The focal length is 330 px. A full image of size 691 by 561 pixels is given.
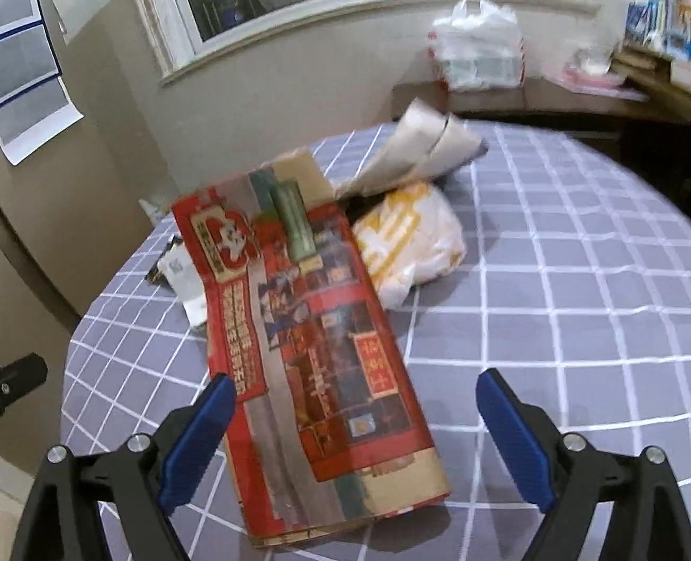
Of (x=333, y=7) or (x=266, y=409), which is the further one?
(x=333, y=7)

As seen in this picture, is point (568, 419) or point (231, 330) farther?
point (231, 330)

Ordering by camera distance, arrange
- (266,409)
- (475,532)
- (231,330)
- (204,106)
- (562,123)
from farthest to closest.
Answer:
(204,106)
(562,123)
(231,330)
(266,409)
(475,532)

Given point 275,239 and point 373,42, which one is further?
point 373,42

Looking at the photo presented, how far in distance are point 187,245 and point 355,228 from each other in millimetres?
92

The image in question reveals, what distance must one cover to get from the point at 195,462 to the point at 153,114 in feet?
4.61

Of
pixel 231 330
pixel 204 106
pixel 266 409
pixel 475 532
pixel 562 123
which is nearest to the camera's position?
pixel 475 532

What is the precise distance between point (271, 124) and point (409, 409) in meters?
1.15

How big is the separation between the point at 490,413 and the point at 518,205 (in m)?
0.18

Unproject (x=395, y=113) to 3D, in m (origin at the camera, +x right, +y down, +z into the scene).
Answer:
(0.109, -0.368, 0.644)

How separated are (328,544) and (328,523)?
1.7 cm

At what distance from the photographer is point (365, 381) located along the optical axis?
0.12 meters

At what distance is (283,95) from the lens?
3.174 ft

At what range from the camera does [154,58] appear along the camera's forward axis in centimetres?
85.1

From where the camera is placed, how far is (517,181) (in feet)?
0.79

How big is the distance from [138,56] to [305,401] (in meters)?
1.40

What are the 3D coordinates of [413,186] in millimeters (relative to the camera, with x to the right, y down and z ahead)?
(38, -53, 173)

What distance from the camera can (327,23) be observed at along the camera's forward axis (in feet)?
2.55

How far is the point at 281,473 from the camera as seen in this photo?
0.11 m

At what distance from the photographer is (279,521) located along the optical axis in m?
0.10

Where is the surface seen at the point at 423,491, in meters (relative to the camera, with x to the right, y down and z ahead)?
(0.025, 0.069, 0.088)

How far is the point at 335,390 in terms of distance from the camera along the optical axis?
11.5 cm

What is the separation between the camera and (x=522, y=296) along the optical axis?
16.0 cm
